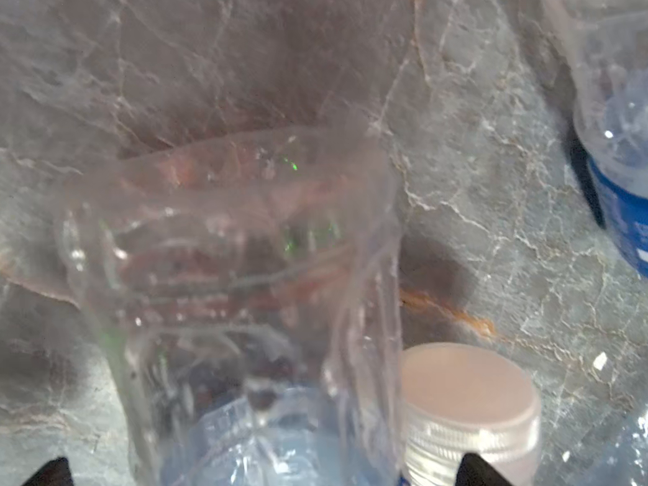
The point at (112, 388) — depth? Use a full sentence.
Looking through the camera, the point at (112, 388) is about 4.4 in away.
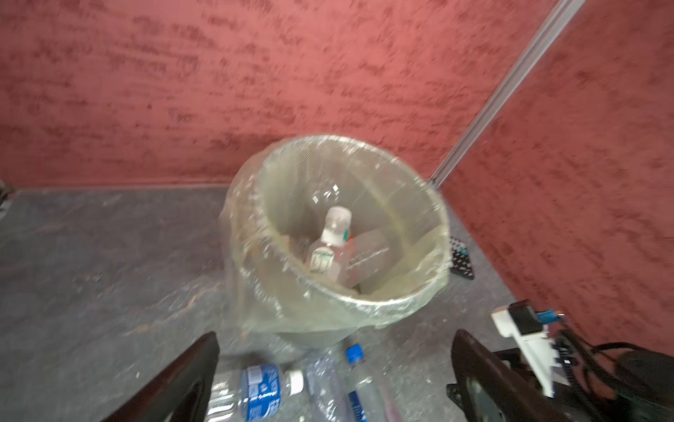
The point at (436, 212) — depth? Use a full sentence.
Looking through the camera, the point at (436, 212) is about 13.4 in away.
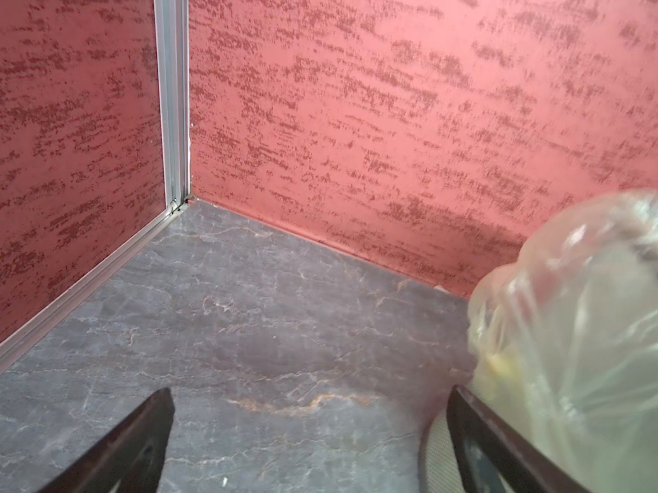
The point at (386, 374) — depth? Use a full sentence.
Looking through the camera, the point at (386, 374) is about 14.9 in away.
